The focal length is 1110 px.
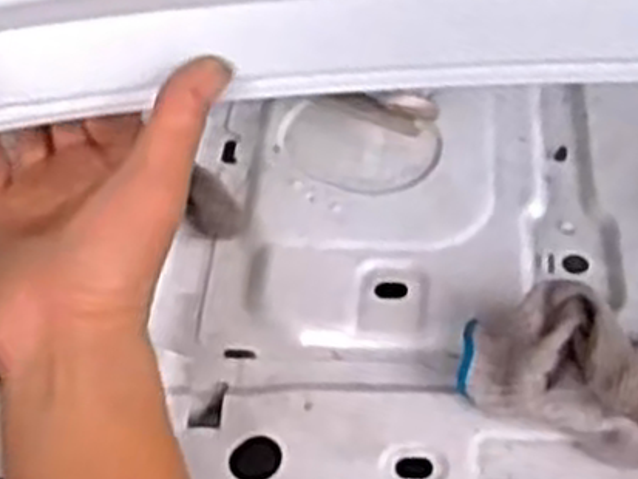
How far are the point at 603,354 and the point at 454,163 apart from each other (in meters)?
0.180

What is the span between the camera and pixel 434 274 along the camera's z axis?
57.4 cm

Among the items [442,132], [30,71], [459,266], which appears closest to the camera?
[30,71]

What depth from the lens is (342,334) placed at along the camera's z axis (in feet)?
1.834

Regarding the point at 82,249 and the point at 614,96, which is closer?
the point at 82,249

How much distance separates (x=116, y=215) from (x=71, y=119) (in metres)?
0.077

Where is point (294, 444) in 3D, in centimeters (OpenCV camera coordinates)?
(-1.1, 9.5, 51.8)

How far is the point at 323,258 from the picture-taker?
0.586 m

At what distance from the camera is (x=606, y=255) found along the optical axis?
0.583m

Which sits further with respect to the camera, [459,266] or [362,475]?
[459,266]

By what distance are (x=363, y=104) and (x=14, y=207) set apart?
0.778 ft

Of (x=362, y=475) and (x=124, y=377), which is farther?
(x=362, y=475)

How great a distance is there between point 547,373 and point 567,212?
0.138 m

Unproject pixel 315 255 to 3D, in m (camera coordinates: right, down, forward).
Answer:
(-0.001, 0.009, 0.588)

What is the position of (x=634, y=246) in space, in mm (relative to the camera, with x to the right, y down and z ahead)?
(168, 4, 581)

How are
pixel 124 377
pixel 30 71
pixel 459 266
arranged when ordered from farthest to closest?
pixel 459 266
pixel 30 71
pixel 124 377

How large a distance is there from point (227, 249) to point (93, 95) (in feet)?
0.441

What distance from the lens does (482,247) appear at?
1.917 ft

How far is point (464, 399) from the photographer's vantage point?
0.523 meters

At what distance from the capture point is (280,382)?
0.547 m

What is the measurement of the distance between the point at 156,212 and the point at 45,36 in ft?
0.299

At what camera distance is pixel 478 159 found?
2.061 ft

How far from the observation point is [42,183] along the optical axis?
0.500 meters
